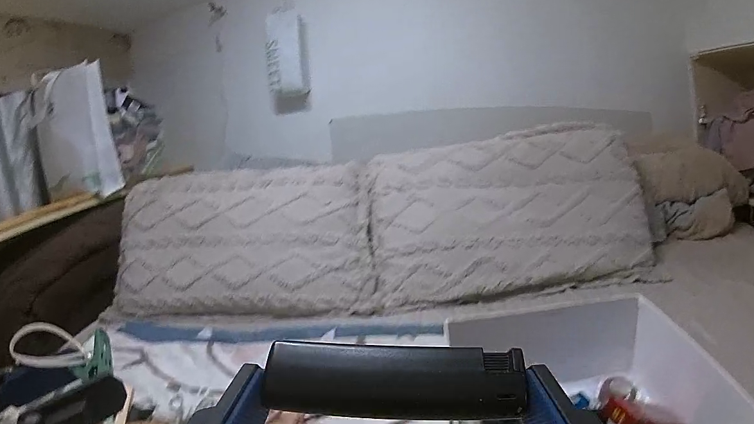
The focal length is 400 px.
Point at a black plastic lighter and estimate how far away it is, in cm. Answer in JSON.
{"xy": [392, 381], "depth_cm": 10.7}
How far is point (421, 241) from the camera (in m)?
0.85
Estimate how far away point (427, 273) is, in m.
0.83
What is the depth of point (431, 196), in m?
0.88
